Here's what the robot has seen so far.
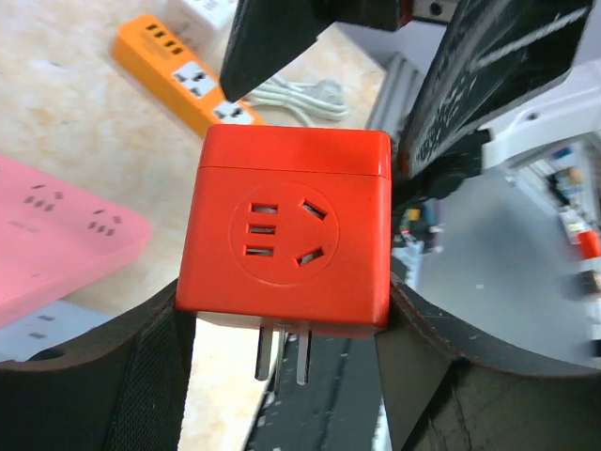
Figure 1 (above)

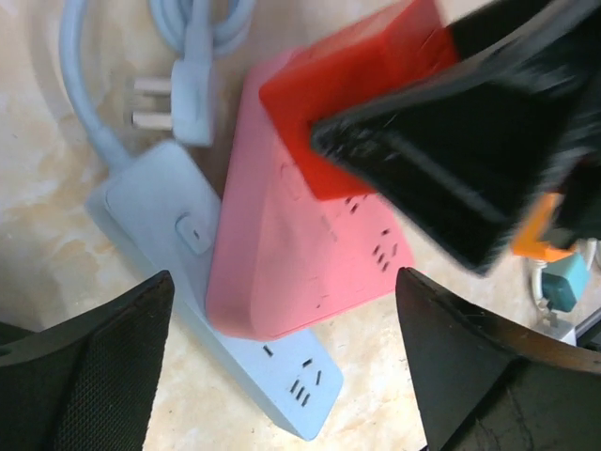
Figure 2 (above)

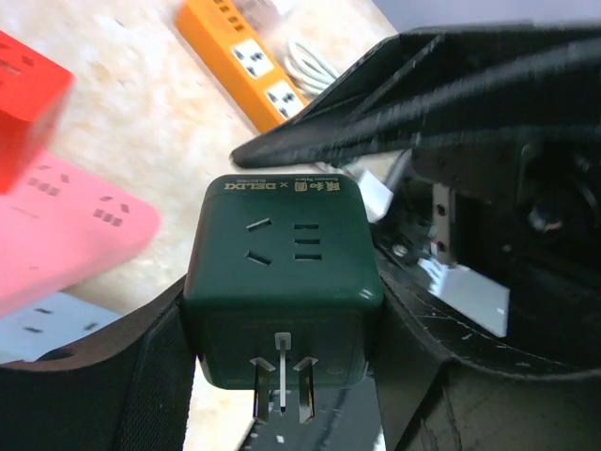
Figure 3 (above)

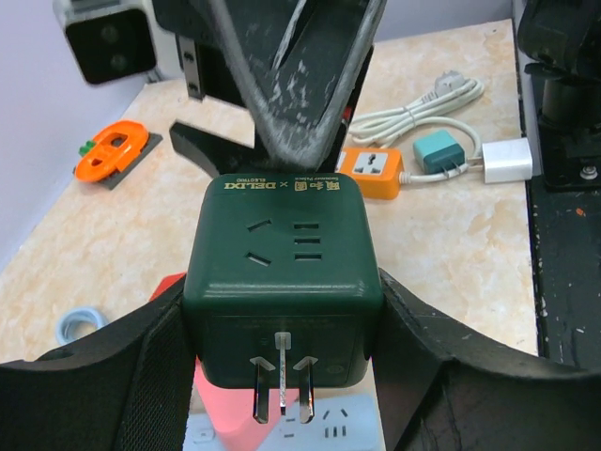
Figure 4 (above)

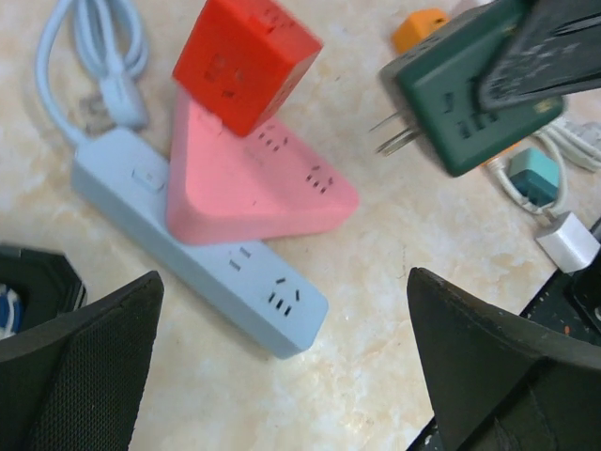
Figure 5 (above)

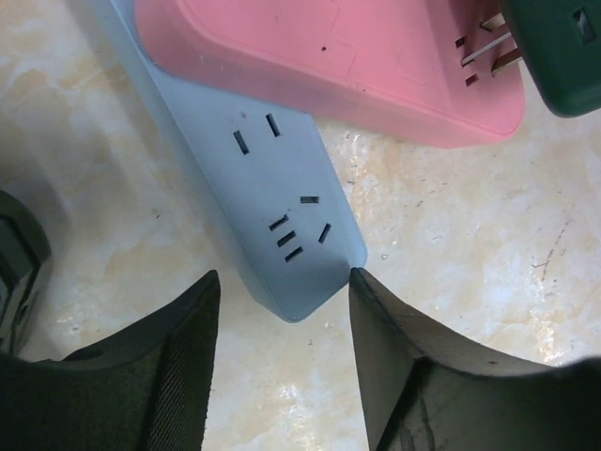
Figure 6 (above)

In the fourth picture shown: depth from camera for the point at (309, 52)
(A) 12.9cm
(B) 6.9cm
(A) 12.9cm

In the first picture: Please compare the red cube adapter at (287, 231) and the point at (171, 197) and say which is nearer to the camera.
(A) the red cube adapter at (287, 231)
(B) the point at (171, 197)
(A) the red cube adapter at (287, 231)

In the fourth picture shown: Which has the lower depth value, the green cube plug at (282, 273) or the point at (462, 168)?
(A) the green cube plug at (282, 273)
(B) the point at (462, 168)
(A) the green cube plug at (282, 273)

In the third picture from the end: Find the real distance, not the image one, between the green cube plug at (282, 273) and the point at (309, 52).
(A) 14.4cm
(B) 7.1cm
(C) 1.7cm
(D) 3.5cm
(B) 7.1cm

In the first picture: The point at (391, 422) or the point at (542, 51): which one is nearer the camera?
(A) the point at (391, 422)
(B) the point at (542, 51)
(A) the point at (391, 422)

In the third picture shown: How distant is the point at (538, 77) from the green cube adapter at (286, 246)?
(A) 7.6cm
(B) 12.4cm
(A) 7.6cm

